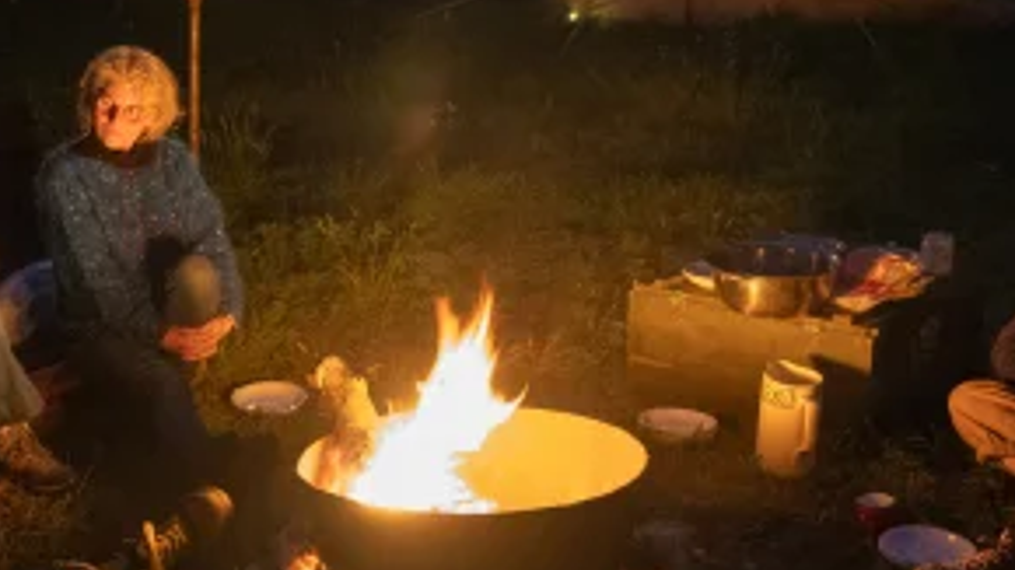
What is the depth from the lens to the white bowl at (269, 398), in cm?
534.8
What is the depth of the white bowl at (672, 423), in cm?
514.1
